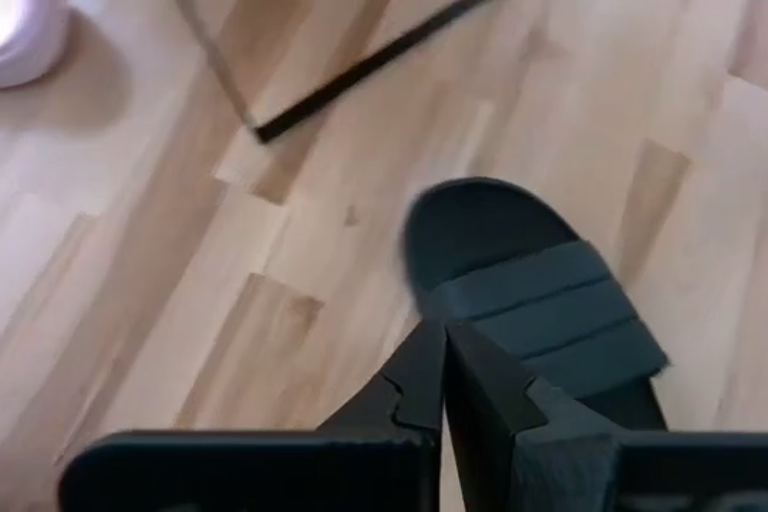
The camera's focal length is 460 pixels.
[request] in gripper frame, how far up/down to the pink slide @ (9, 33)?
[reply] 8.6 centimetres up
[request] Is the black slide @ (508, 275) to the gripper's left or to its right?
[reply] Right
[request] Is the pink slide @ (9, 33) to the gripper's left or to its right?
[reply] Left
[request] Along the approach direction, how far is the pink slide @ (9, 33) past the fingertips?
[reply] About 17.1 centimetres
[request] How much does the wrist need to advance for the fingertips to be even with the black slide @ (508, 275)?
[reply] About 9.8 centimetres
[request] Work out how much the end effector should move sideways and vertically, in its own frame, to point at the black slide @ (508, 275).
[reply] 3.5 centimetres right, 2.3 centimetres down
